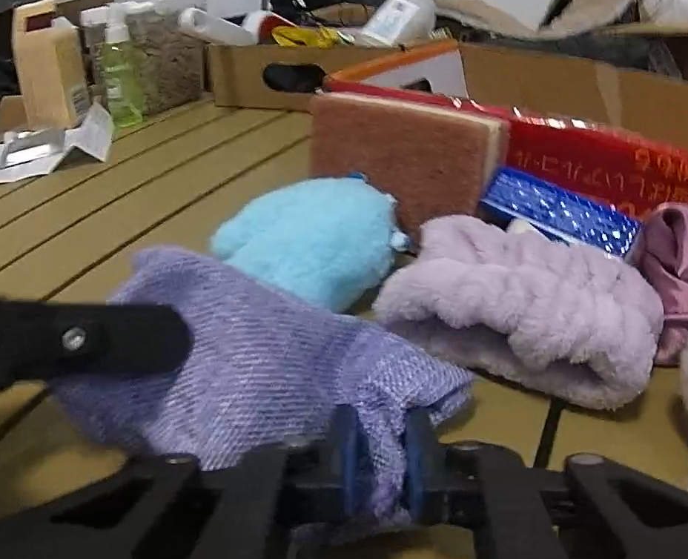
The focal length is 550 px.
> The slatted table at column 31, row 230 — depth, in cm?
32.0 centimetres
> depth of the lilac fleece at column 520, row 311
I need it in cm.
17.3 centimetres
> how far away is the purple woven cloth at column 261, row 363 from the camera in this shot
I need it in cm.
14.4 centimetres
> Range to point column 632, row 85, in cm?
40.6 centimetres
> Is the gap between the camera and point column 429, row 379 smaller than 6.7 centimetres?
no
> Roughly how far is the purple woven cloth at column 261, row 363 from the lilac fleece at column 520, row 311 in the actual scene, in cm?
8.5 centimetres
